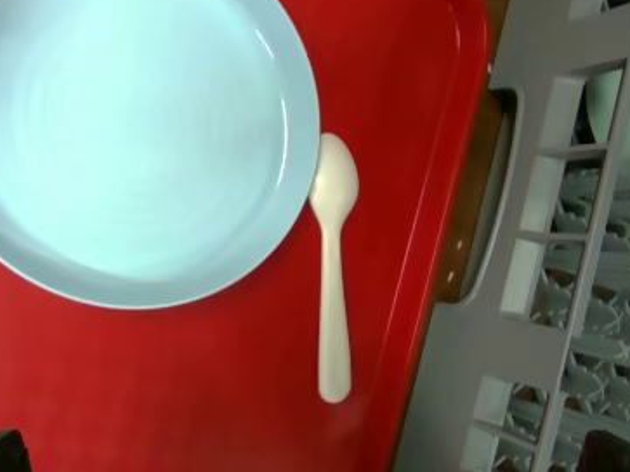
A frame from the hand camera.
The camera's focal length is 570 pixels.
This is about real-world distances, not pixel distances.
### How far is pixel (25, 410) from pixel (596, 224)? Answer in a sentence.
In the real scene, pixel (25, 410) and pixel (596, 224) are separated by 12.0 in, point to point.

### How far is pixel (372, 110) from pixel (268, 196)? Answer in a sentence.
In the real scene, pixel (372, 110) and pixel (268, 196) are separated by 3.6 in, point to point.

### How far is pixel (297, 365) from pixel (14, 181)? Answer in a sentence.
In the real scene, pixel (297, 365) and pixel (14, 181) are separated by 7.0 in, point to point.

